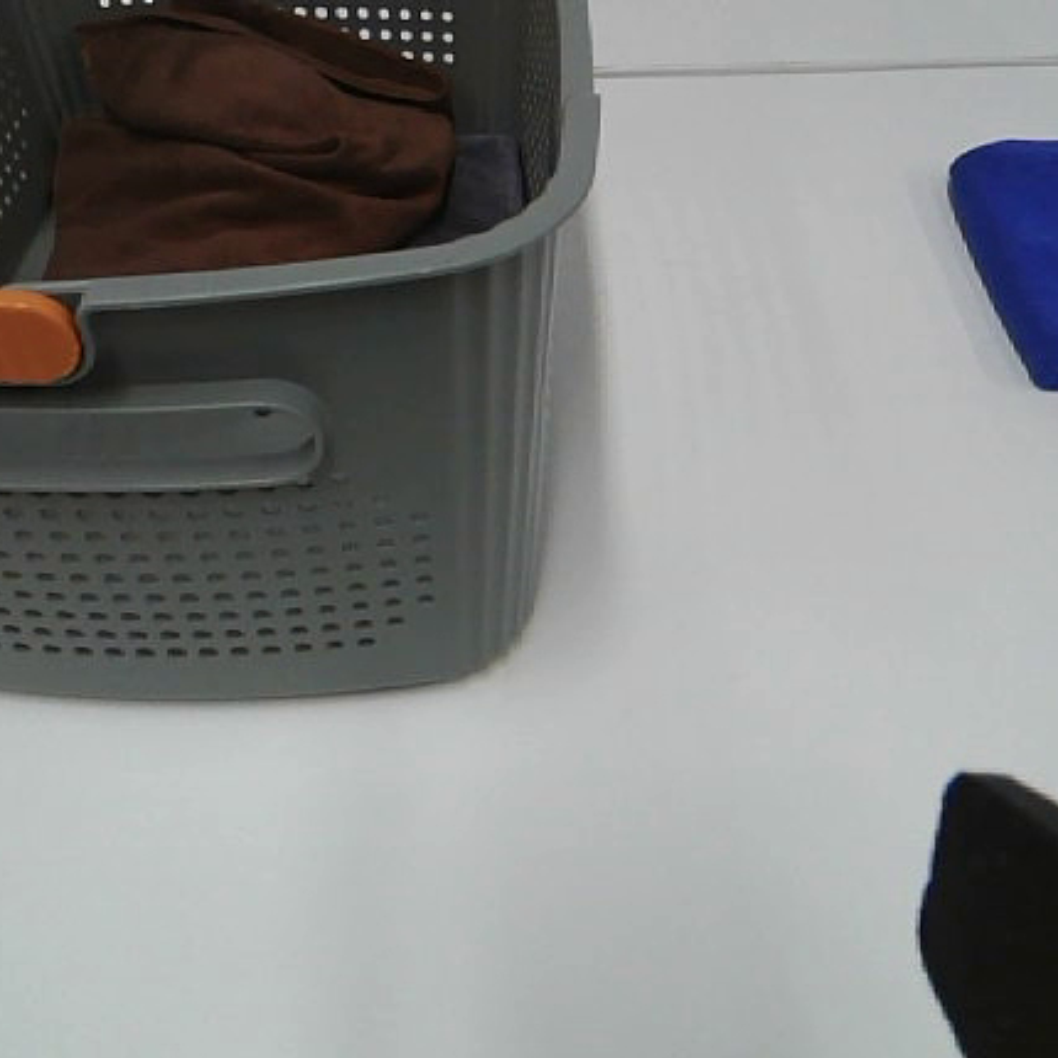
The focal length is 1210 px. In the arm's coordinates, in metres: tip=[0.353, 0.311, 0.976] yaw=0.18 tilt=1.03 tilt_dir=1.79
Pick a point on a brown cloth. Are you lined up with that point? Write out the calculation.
Brown cloth: pixel (262, 136)
Where the gripper would land if lowered vertically: below the image
Gap right in the image ≈ -0.085 m
Gap up in the image ≈ 0.398 m
Image right, in the arm's axes = (cos(yaw), sin(yaw)) = (cos(0.18), sin(0.18)) = (0.984, 0.179)
Image up, in the arm's axes = (-sin(yaw), cos(yaw)) = (-0.179, 0.984)
Move = gap right × image right + gap up × image up = -0.085 × (0.984, 0.179) + 0.398 × (-0.179, 0.984) = (-0.155, 0.376) m
Goal = tip + move = (0.353, 0.311) + (-0.155, 0.376) = (0.198, 0.687) m
Distance to move = √((-0.155)² + 0.376²) = 0.407 m
Lined up (within 0.02 m)? 0.407 ≥ 0.02, so no
